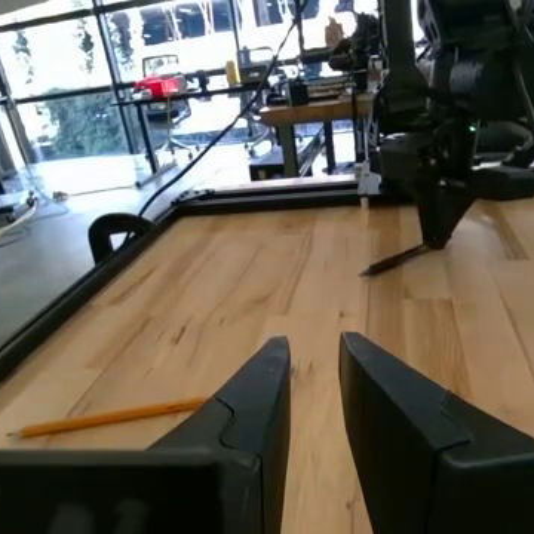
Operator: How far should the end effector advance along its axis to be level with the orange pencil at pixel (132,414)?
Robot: 209 mm.
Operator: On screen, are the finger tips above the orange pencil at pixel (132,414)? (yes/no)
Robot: Yes.
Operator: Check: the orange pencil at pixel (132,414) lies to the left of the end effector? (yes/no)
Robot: Yes.
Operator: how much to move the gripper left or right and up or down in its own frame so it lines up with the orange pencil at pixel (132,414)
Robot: 113 mm to the left, then 170 mm down.
